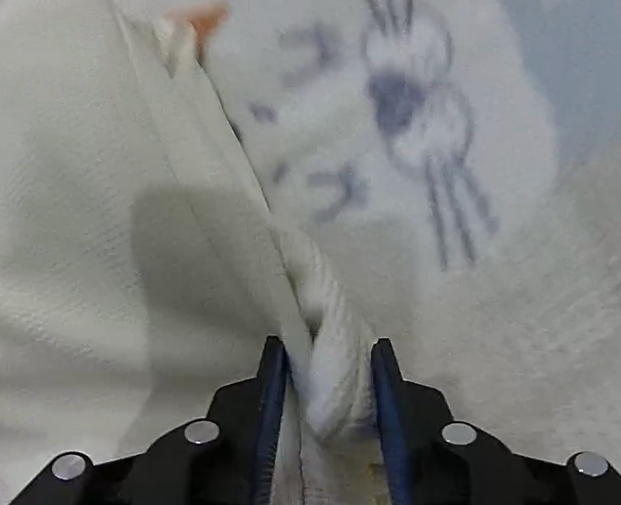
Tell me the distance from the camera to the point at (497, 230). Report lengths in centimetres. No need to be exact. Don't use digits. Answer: Nineteen centimetres
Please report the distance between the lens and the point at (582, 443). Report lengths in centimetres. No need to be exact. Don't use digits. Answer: Seventeen centimetres
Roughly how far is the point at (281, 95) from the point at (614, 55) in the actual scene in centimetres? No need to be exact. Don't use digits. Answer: Nineteen centimetres
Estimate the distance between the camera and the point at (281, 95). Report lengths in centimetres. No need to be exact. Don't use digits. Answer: Twenty-three centimetres
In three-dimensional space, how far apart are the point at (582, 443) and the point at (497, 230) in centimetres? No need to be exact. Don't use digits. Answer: Eleven centimetres
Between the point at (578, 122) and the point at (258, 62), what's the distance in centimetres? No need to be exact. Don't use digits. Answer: Eighteen centimetres
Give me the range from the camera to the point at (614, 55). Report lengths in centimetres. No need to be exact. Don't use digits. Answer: Seventeen centimetres
